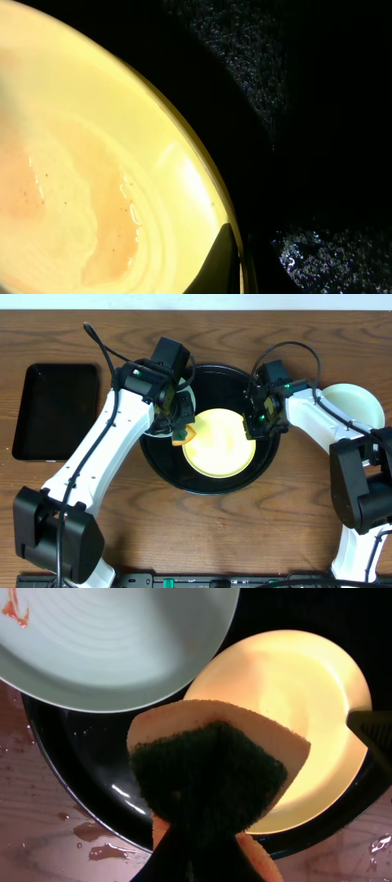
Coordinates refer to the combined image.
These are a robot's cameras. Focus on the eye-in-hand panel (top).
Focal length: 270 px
Report fingertip-to-yellow plate seen at (73, 163) range. Answer in centimetres. Format: JSON
Answer: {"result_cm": 7.2}
